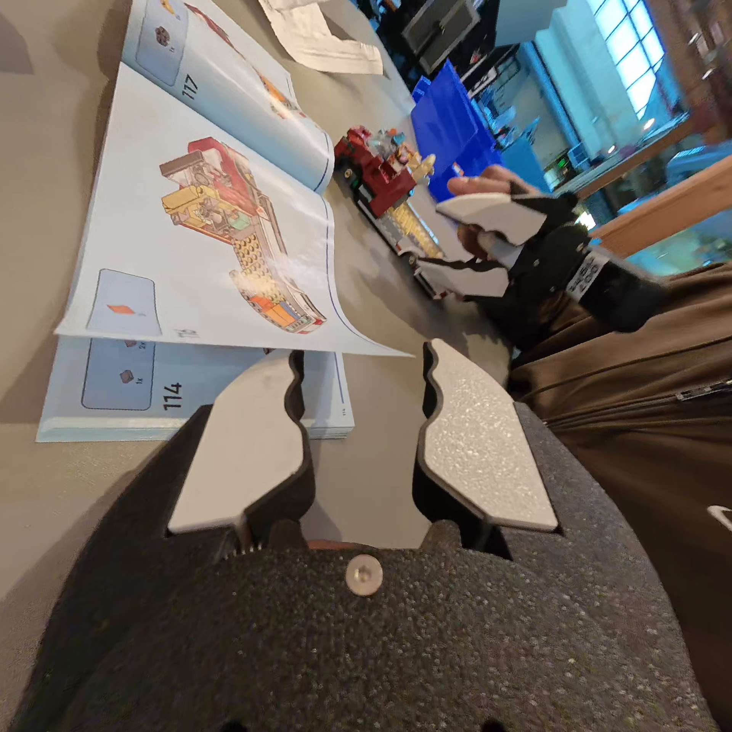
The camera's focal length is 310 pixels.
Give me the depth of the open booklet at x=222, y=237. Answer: 16.2 cm.
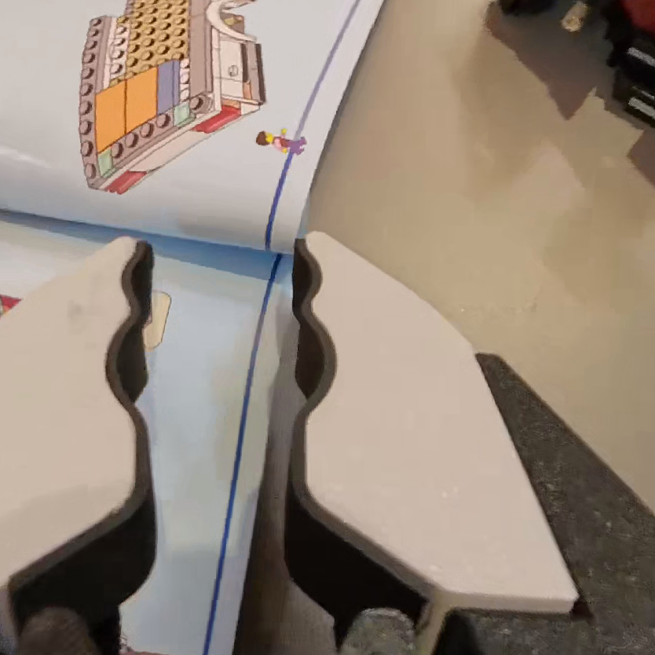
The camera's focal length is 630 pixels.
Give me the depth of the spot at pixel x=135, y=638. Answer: 15.1 cm.
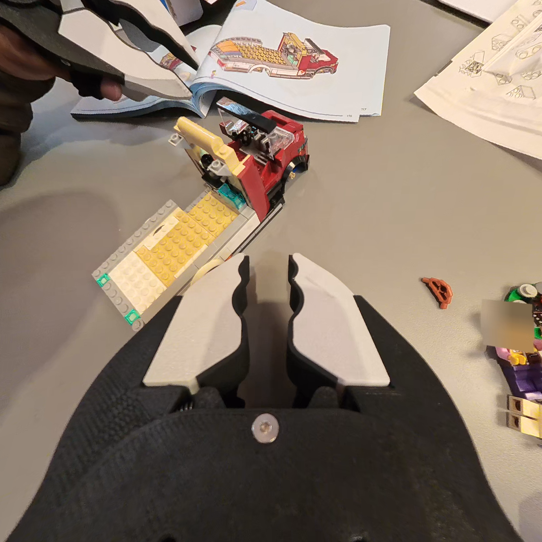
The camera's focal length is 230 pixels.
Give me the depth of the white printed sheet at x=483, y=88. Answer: 18.0 cm.
